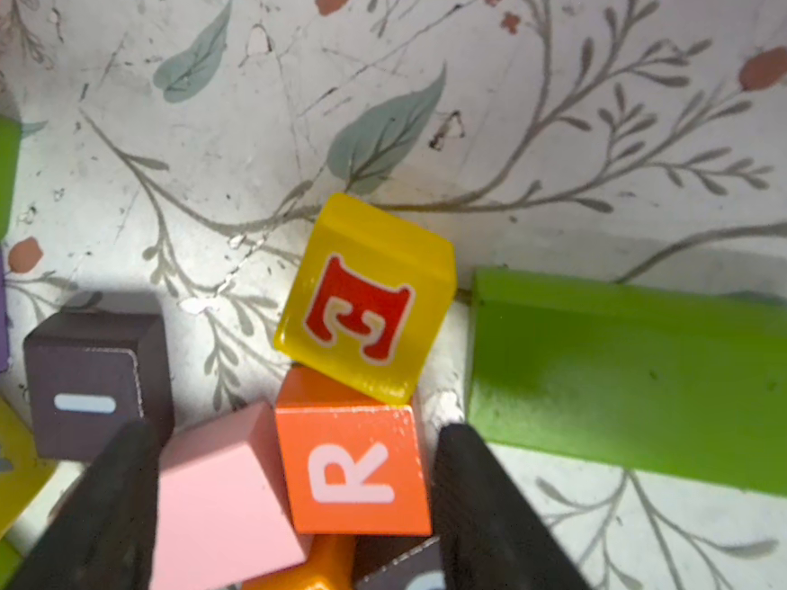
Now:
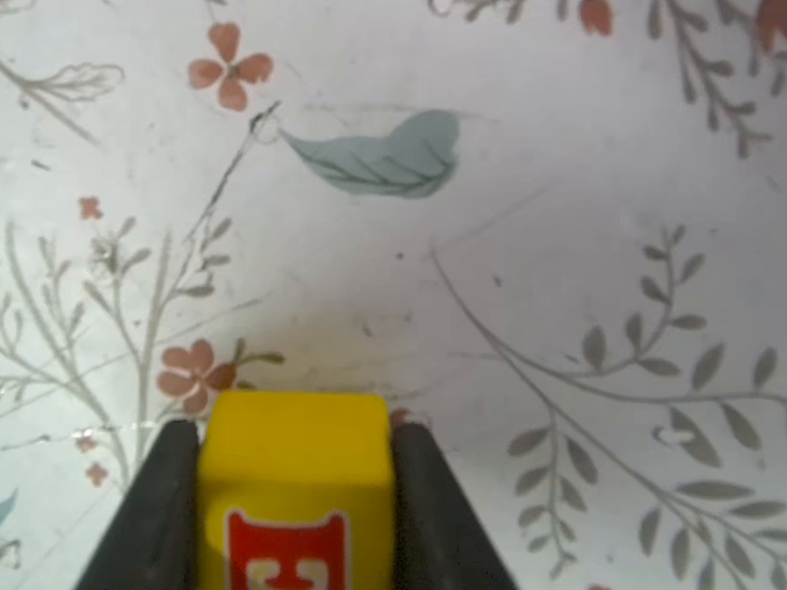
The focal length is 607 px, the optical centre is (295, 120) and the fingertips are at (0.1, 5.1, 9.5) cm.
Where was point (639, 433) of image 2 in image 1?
out of view
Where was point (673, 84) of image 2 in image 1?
out of view
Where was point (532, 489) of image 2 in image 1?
out of view
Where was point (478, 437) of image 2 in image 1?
out of view
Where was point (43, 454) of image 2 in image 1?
[460, 22]
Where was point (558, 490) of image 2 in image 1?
out of view
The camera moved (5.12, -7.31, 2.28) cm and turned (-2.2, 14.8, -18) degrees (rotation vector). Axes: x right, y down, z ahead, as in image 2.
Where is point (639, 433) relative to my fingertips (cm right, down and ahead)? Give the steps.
In image 1: out of view, so can't triangulate
Depth by eye ≈ 10.6 cm
Right of the camera ≈ 6.0 cm
Down from the camera ≈ 5.1 cm
Offset = (right, down, depth) - fingertips = (6.0, 5.1, 10.6) - (0.1, 5.1, 9.5) = (5.9, 0.0, 1.1) cm
Between the fingers? no
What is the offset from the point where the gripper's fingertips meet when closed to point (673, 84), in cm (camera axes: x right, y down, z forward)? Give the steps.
In image 1: out of view, so can't triangulate
Depth by eye ≈ 9.7 cm
Right of the camera = (x - centre x) · depth / focal length = (673 - 295) · 9.7 / 607 = 6.0 cm
Down from the camera = (y - centre y) · depth / focal length = (84 - 120) · 9.7 / 607 = -0.6 cm
Offset = (right, down, depth) - fingertips = (6.0, -0.6, 9.7) - (0.1, 5.1, 9.5) = (5.9, -5.7, 0.2) cm
Between the fingers? no
